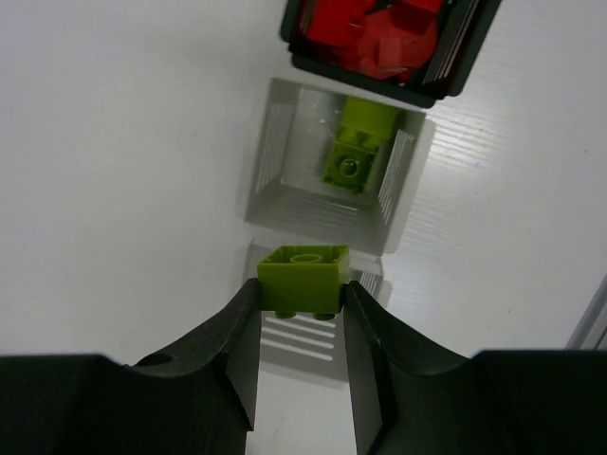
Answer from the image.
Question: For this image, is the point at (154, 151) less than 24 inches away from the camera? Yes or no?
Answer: Yes

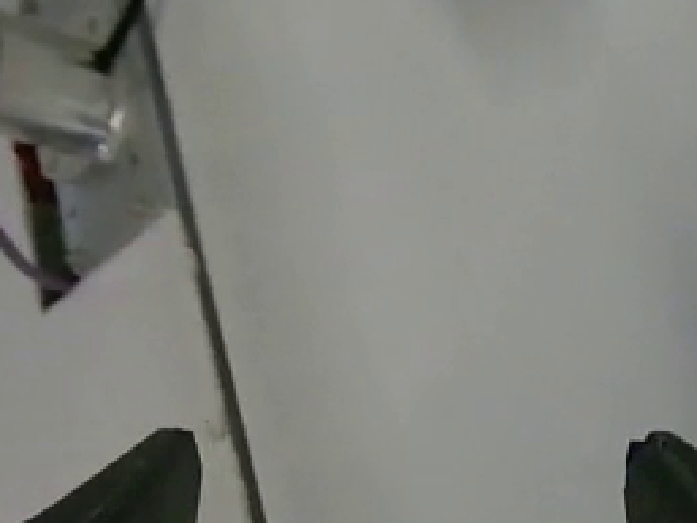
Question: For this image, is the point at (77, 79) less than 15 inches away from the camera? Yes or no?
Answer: No

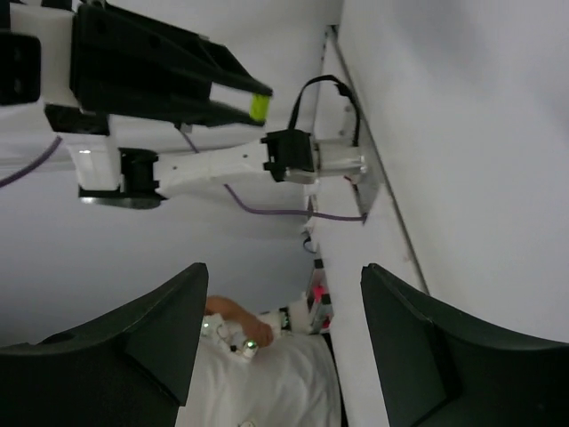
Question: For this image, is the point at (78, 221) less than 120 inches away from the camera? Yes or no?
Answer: Yes

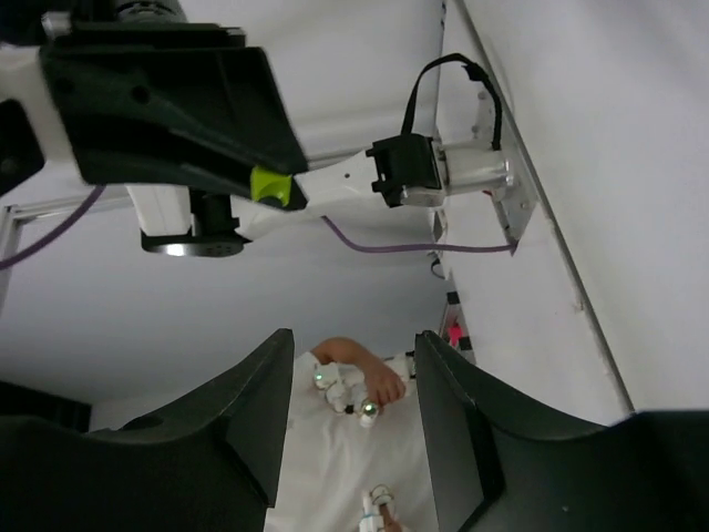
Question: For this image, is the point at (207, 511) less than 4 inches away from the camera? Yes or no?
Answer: Yes

